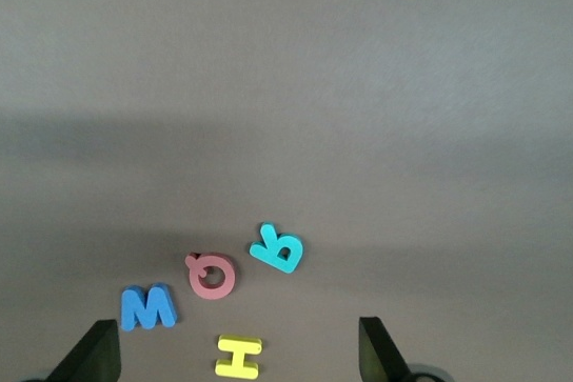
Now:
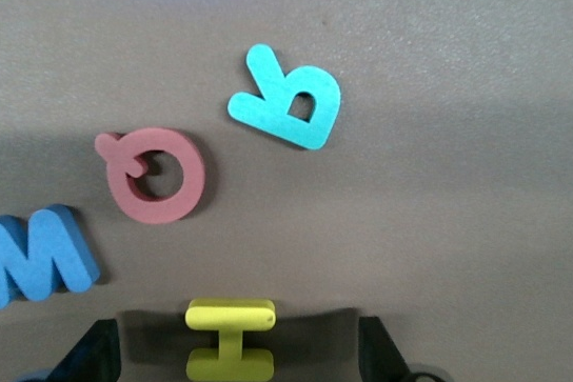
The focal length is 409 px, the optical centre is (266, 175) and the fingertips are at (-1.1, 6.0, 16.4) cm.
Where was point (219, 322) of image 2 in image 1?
[233, 348]
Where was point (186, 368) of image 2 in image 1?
[215, 368]
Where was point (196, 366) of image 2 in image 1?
[220, 368]
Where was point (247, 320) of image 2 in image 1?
[247, 348]
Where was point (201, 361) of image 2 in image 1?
[223, 365]
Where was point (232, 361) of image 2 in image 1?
[238, 367]
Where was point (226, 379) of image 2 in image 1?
[234, 375]
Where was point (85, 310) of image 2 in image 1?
[170, 335]
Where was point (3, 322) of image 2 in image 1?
[130, 337]
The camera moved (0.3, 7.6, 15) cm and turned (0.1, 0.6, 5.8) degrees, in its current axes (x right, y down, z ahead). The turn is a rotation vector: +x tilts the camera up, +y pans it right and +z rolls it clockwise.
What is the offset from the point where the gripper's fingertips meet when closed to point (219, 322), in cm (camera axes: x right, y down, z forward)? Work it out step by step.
Same point in image 1: (233, 348)
Lens distortion: small
Corrected for the turn = (233, 348) rotated by (-0.1, -0.6, -5.8) degrees = (246, 352)
Parallax in y = 352 - 322 = 30 px
Pixels from centre = 352 - 175 = 177 px
Depth = (focal length × move down - pixels from centre × move ahead) / parallax = (409 × 7.6 - 177 × 15) / 30 = (3108.4 - 2655) / 30 = 453.4 / 30 = 15.1 cm
Right of the camera = (x - centre x) × depth / focal length = (219 - 266) × 15.1 / 409 = -1.7 cm
Down from the camera = (y - centre y) × depth / focal length = (322 - 175) × 15.1 / 409 = 5.4 cm
Offset = (right, down, depth) - fingertips = (-1.7, 5.4, 15.1) - (-1.1, 6.0, 16.4) = (-0.6, -0.6, -1.3) cm
Would closing now pinch that exact spot? yes
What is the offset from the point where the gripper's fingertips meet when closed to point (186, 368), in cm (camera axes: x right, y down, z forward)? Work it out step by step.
Same point in image 1: (215, 368)
Lens distortion: small
Corrected for the turn = (215, 368) rotated by (-0.1, -0.6, -5.8) degrees = (230, 373)
Parallax in x = 230 - 186 = 44 px
Pixels from centre = 230 - 266 = -36 px
Depth = (focal length × move right - pixels from centre × move ahead) / parallax = (409 × 0.3 - (-36) × 15) / 44 = (122.7 - (-540)) / 44 = 662.7 / 44 = 15.1 cm
Right of the camera = (x - centre x) × depth / focal length = (186 - 266) × 15.1 / 409 = -3.0 cm
Down from the camera = (y - centre y) × depth / focal length = (368 - 175) × 15.1 / 409 = 7.1 cm
Offset = (right, down, depth) - fingertips = (-3.0, 7.1, 15.1) - (-1.1, 6.0, 16.4) = (-1.9, 1.1, -1.3) cm
Would closing now pinch that exact spot? maybe
